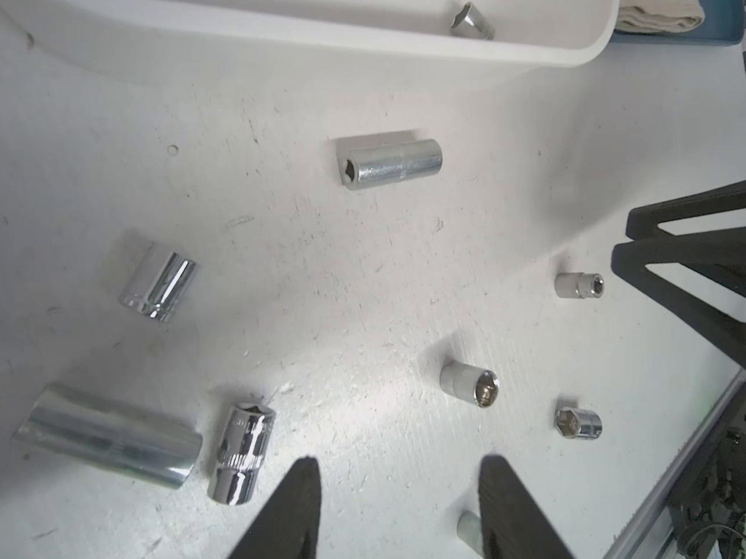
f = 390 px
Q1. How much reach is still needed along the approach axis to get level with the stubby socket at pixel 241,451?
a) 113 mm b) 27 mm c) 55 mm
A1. b

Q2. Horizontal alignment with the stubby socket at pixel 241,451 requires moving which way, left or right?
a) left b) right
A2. a

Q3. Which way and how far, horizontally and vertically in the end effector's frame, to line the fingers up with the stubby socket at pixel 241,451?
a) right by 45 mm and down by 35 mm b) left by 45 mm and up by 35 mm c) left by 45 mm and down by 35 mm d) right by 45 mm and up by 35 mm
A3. c

